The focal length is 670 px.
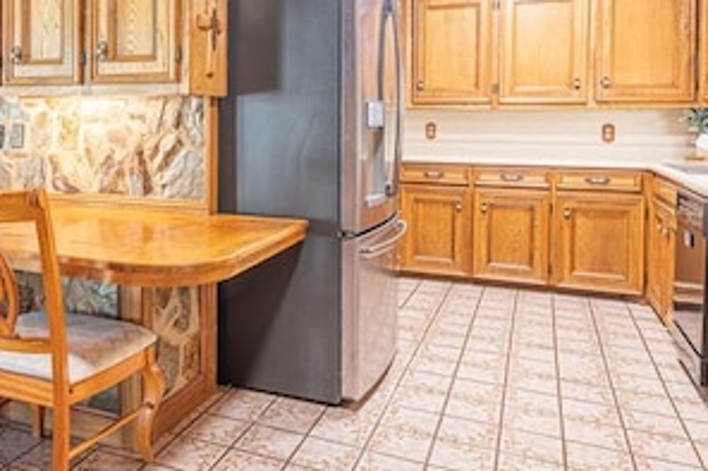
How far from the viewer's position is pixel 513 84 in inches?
215

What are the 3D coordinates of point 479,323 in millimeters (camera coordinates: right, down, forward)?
(704, 499, 4468)

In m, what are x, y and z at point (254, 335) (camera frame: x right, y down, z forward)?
(-0.47, 0.44, 3.10)

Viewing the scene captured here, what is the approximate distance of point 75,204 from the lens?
2.93 m

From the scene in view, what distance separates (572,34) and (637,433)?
318 cm

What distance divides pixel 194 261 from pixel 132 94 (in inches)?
42.8

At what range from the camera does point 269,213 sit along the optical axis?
9.79ft

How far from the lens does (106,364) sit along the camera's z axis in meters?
2.12

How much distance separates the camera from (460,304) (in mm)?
4882

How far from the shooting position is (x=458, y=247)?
5.36m

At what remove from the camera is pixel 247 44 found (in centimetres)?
291

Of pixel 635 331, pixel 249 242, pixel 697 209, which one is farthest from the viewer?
pixel 635 331

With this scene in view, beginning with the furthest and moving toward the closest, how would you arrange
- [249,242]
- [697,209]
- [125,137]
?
1. [697,209]
2. [125,137]
3. [249,242]

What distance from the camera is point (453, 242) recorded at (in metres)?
5.36

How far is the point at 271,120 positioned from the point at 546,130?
3409 millimetres

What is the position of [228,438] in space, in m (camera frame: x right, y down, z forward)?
(-0.51, 0.77, 2.71)

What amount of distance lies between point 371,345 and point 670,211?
6.55ft

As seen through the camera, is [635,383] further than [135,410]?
Yes

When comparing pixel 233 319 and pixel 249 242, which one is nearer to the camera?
pixel 249 242

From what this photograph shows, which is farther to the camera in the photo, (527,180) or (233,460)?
(527,180)

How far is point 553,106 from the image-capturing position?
540 centimetres

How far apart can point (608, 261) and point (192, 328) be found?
10.8 feet

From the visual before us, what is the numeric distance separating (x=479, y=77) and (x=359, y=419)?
335 centimetres
